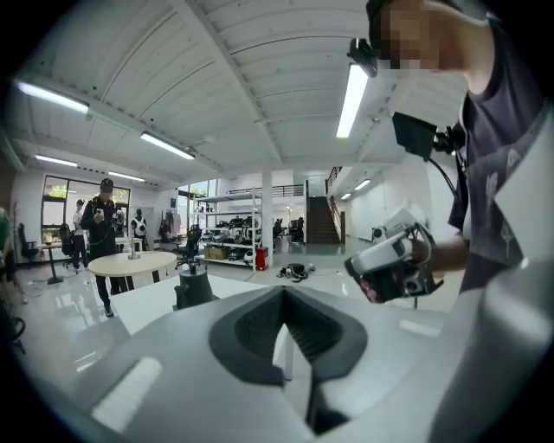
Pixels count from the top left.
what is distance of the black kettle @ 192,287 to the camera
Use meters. 0.37 m.
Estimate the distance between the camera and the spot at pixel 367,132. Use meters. The depth is 2.03 m.
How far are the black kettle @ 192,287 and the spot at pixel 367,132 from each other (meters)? That's roughly 3.31 m.
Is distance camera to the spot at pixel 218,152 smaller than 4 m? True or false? true
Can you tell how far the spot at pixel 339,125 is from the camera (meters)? 1.46 m from the camera.
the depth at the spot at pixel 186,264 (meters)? It's about 2.95 m away.
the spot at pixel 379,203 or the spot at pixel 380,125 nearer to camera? That's the spot at pixel 380,125.
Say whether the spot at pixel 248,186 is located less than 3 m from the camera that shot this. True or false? false
